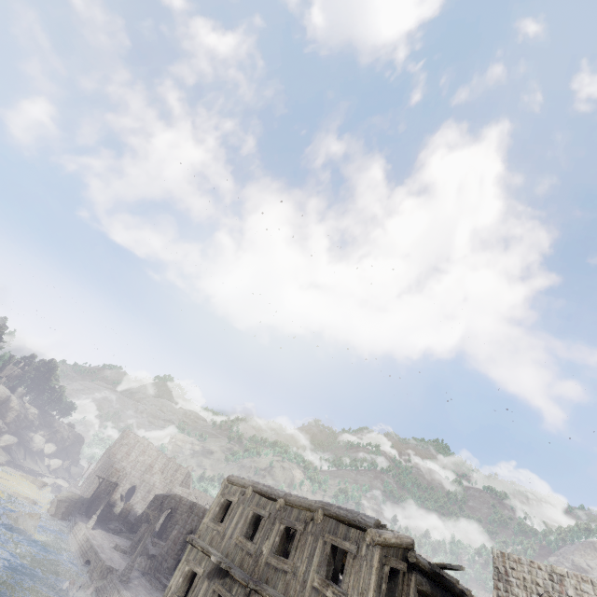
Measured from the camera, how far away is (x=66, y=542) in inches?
1302

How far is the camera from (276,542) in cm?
1132

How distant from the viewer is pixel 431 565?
1028 centimetres

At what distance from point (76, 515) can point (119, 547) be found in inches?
504

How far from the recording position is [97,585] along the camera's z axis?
24.6m

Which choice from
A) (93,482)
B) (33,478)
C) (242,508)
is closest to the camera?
(242,508)

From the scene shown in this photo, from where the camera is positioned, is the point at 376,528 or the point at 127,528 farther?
the point at 127,528

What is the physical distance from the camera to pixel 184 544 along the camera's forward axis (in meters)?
30.3

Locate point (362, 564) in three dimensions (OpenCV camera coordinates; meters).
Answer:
(1.94, 8.09, 9.07)

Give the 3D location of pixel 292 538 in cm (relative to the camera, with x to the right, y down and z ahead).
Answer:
(-37, 1469, 1825)

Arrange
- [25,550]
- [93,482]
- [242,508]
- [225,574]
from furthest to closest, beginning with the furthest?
[93,482]
[25,550]
[242,508]
[225,574]

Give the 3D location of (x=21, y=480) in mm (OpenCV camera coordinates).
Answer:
(-44996, 29669, 48562)

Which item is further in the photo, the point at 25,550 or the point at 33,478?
the point at 33,478

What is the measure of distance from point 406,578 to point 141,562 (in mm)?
33192

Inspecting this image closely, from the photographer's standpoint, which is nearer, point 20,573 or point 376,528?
point 376,528

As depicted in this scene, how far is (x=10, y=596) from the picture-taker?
19.8m

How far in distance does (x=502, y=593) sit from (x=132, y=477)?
67.9 m

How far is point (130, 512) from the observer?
46938 millimetres

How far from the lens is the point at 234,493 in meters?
14.5

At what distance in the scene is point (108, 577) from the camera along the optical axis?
26.1 m

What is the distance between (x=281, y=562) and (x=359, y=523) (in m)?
3.35

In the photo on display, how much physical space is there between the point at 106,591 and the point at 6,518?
16967mm

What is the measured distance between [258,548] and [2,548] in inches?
1185
